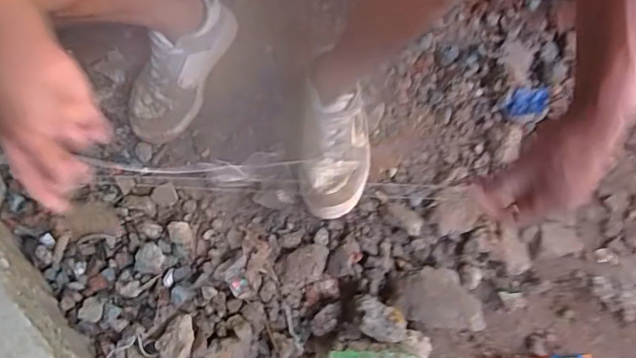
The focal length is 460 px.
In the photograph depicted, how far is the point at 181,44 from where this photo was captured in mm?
715

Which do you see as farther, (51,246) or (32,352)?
(51,246)

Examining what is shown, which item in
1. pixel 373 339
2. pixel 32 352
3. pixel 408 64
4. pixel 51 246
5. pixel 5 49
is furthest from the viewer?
pixel 408 64

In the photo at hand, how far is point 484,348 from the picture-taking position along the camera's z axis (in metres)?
0.668

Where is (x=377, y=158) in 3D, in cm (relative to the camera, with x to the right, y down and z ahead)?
(9.7, -3.2, 73.7)

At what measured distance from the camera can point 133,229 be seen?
709 mm

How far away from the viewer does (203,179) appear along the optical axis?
0.757m

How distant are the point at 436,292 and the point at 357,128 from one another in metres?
0.270

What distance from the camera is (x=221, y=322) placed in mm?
653

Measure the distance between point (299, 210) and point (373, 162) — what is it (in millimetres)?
140

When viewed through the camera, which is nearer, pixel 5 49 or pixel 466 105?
pixel 5 49

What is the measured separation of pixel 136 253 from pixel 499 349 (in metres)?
0.555

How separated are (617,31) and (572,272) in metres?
0.531

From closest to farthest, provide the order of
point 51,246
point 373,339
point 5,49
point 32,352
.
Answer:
point 5,49, point 32,352, point 373,339, point 51,246

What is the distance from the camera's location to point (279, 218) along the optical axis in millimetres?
714

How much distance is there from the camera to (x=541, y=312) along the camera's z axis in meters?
0.677

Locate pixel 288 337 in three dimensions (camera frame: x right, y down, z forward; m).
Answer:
(-0.040, 0.224, 0.650)

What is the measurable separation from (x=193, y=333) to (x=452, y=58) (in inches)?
24.15

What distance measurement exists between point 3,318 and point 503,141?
2.255 ft

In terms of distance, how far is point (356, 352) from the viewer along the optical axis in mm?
613

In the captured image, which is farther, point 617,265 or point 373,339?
point 617,265

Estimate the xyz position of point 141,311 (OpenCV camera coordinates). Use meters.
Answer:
(-0.251, 0.190, 0.681)

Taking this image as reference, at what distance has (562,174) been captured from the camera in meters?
0.340
